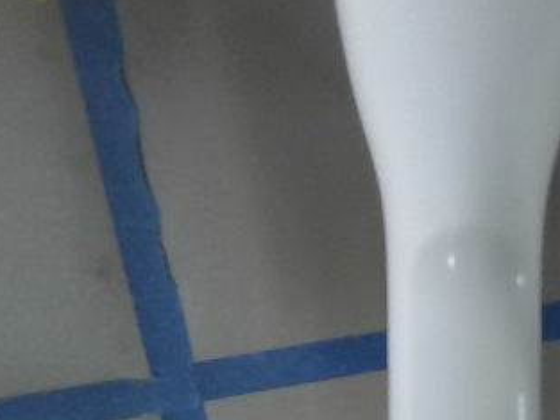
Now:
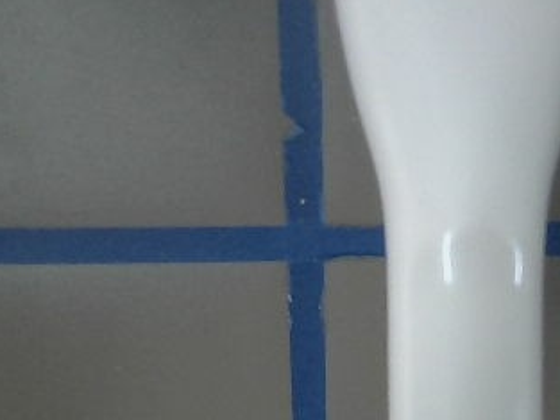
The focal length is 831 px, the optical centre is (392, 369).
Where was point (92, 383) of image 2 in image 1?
out of view
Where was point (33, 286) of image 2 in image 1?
out of view
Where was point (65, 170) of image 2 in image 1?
out of view
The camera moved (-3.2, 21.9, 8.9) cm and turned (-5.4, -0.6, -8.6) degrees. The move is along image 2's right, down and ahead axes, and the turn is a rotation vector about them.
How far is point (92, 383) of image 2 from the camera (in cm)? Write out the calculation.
Same point in image 1: out of view, so can't triangulate
Depth: about 23.2 cm
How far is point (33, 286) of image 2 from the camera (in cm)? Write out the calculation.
Same point in image 1: out of view, so can't triangulate
Depth: about 21.6 cm
